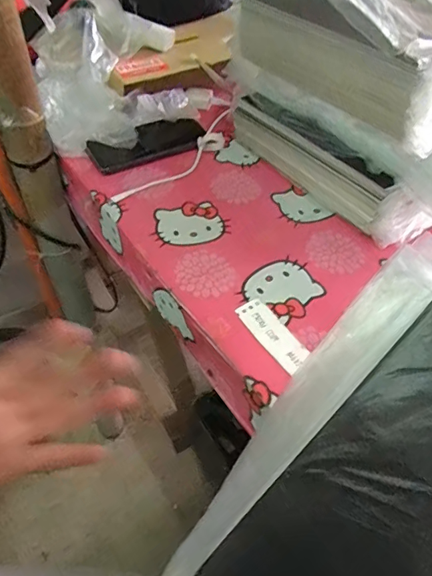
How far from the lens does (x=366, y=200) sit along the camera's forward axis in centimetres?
52.4

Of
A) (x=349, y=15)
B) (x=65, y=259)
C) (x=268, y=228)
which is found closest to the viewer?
(x=349, y=15)

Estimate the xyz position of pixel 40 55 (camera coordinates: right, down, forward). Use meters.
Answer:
(-0.245, -0.325, 0.643)

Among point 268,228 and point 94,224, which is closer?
point 268,228

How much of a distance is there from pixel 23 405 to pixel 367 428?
0.211 meters

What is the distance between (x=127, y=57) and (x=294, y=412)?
55.0 centimetres

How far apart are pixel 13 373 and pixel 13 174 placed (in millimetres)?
472

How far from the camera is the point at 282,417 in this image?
349mm

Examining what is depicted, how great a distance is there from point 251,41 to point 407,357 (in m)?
0.441

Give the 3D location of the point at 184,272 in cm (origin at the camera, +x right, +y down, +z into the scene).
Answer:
(-3.3, -1.7, 50.3)

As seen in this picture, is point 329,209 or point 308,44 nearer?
point 308,44

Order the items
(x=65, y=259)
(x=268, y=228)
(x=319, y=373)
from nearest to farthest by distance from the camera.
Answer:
(x=319, y=373)
(x=268, y=228)
(x=65, y=259)

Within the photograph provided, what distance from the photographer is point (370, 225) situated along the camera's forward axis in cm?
52.3

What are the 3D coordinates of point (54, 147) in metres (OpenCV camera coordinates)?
(-0.215, -0.188, 0.620)

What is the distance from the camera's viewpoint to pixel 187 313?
0.486 meters

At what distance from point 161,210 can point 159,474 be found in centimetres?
92.0

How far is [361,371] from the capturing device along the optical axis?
12.13 inches

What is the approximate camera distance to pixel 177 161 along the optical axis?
24.52 inches

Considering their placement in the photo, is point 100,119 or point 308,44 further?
point 100,119

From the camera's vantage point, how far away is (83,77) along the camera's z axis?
62.0 cm

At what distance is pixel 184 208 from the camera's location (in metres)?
0.569

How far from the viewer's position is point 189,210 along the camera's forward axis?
56.9 cm

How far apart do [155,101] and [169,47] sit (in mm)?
112
